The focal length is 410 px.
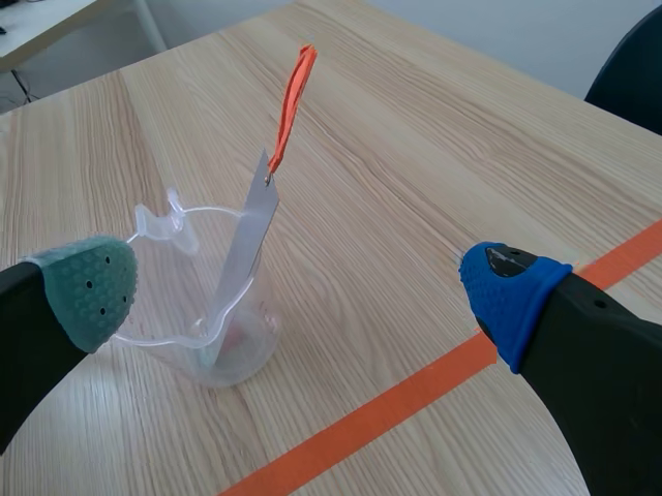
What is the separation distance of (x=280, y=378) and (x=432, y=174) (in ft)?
0.729

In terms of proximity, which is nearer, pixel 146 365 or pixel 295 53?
pixel 146 365

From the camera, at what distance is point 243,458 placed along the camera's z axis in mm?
236

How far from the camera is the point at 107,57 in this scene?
4.475ft

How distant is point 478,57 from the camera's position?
0.493m

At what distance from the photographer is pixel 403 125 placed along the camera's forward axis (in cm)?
42.5

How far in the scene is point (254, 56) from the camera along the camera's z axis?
59.8 centimetres

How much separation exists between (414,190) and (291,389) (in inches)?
7.82

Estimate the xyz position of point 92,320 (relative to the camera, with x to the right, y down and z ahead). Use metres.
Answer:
(-0.057, 0.017, 0.093)

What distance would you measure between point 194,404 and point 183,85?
47.2cm

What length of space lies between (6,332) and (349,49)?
577mm

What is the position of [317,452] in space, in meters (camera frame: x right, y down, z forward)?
(-0.012, 0.118, 0.231)

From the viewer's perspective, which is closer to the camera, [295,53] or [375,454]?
[375,454]

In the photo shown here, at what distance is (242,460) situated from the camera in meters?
0.235

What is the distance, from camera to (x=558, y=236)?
0.302m

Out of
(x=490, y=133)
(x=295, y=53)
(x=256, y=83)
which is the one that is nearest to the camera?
(x=490, y=133)

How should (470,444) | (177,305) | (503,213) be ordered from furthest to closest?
(503,213) > (177,305) > (470,444)

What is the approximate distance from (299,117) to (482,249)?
1.319 feet

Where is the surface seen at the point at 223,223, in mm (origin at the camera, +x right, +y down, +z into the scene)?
(-71, -14, 253)

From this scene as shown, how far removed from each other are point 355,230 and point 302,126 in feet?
0.577

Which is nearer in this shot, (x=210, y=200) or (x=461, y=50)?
(x=210, y=200)

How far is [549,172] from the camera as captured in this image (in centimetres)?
34.7

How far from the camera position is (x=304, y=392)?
0.838 feet
